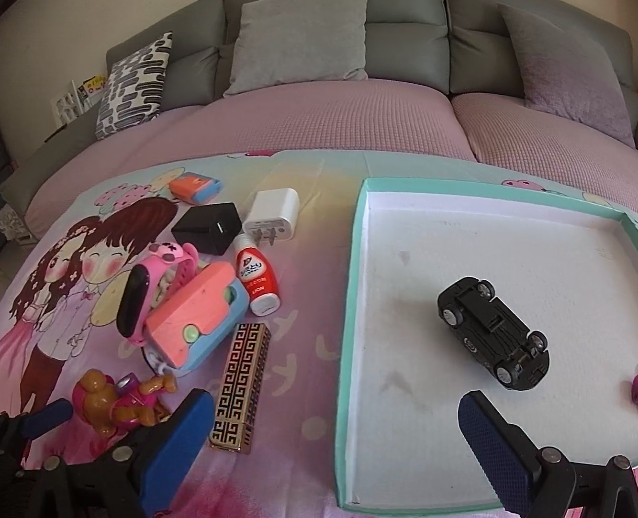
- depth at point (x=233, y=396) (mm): 146
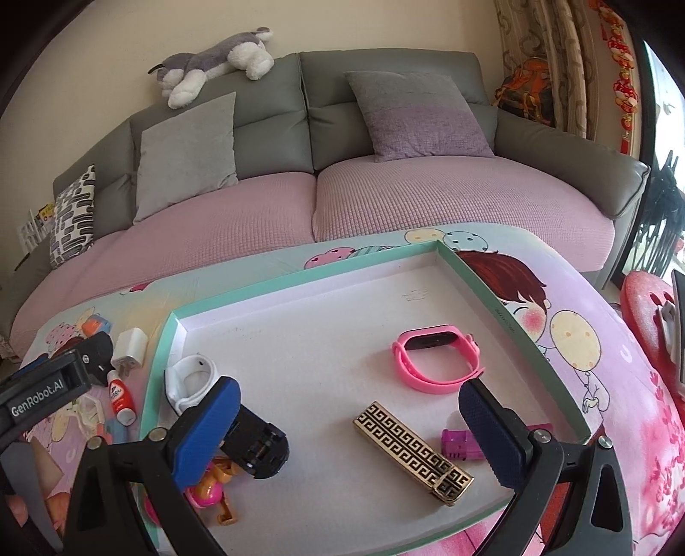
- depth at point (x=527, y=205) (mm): 414
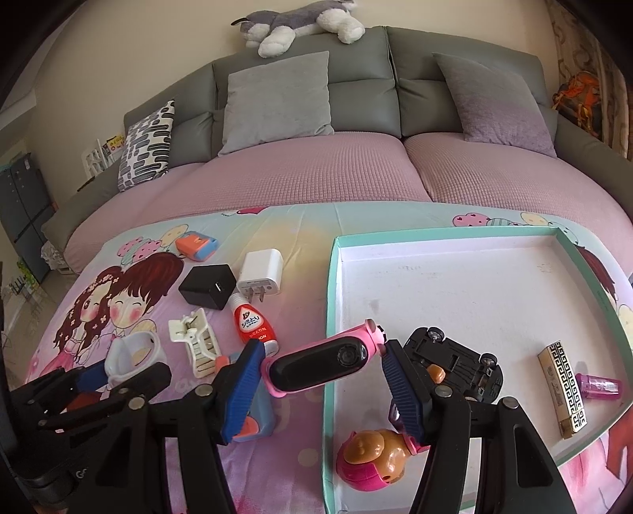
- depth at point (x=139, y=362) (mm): 200
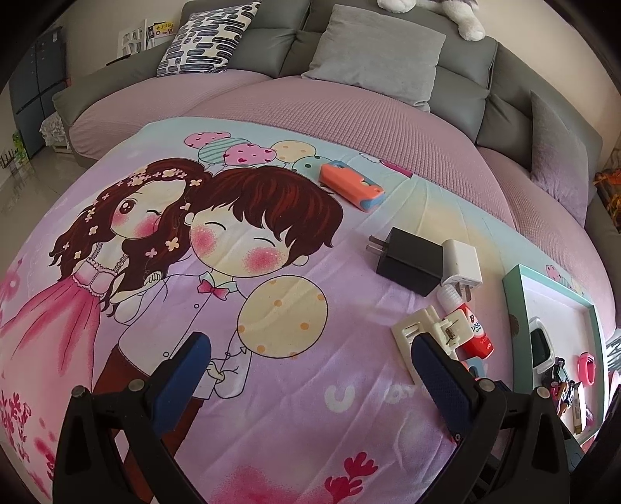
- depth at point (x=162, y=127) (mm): 303
